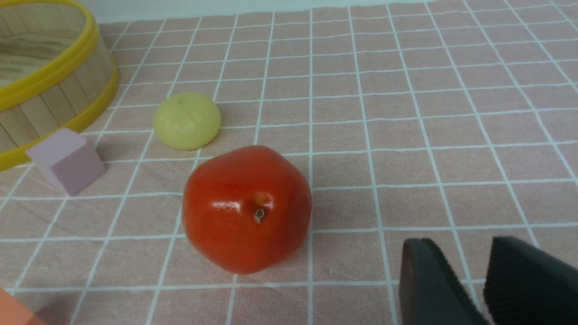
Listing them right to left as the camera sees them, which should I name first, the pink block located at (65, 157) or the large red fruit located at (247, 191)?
The large red fruit
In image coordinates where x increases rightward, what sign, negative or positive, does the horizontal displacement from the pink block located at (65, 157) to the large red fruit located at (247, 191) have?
Positive
